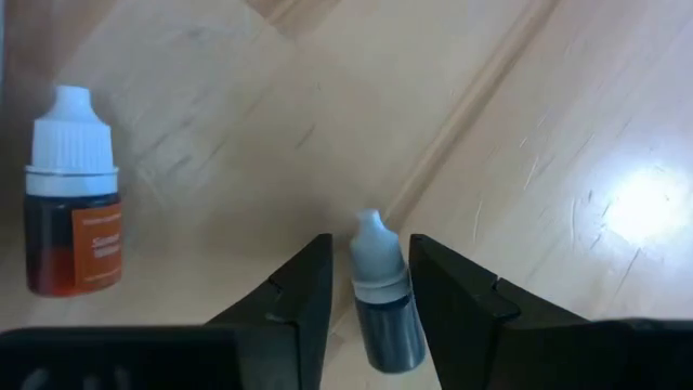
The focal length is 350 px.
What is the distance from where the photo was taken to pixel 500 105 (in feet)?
0.394

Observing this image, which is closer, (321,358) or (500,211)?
(321,358)

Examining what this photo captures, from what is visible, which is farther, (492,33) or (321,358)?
(492,33)

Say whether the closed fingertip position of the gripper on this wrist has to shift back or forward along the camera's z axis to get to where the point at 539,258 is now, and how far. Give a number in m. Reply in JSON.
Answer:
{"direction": "forward", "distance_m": 0.023}

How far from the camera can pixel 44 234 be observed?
7.8 cm

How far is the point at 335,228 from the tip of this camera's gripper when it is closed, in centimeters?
1.6

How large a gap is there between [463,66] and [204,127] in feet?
0.274

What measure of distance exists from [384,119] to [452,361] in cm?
7.0

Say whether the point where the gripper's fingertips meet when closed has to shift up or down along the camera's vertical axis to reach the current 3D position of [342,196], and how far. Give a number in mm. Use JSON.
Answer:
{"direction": "up", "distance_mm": 18}

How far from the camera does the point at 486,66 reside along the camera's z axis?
117 mm

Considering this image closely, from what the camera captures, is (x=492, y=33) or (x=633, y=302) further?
(x=633, y=302)

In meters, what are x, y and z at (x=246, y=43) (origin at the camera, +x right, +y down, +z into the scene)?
(-0.028, -0.042, 0.099)

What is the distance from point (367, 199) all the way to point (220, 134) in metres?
0.048

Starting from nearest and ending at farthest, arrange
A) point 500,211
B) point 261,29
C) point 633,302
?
point 261,29 → point 500,211 → point 633,302

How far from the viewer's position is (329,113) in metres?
0.107

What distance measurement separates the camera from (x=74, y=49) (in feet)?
0.294

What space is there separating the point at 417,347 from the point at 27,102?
12.4cm

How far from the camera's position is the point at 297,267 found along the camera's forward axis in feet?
0.267

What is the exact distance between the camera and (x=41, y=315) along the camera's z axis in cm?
9.6

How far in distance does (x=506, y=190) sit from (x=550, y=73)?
0.044 m

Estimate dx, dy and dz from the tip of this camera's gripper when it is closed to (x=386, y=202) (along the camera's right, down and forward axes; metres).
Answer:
(0.003, -0.016, 0.006)

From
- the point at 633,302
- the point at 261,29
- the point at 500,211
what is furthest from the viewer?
the point at 633,302

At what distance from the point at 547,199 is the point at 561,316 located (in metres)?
0.080

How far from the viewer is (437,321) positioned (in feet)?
0.288

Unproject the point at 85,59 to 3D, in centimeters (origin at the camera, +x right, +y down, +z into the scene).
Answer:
(-6.7, -3.5, 9.1)

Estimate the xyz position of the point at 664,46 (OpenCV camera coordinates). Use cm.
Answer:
(12.0, -5.6, 13.2)

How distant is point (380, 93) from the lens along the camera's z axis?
4.33 inches
